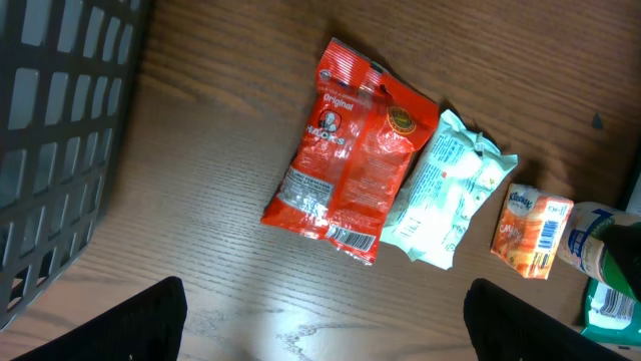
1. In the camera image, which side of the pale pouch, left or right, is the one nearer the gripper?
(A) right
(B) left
(B)
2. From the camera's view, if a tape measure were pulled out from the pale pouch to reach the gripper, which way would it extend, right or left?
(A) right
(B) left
(B)
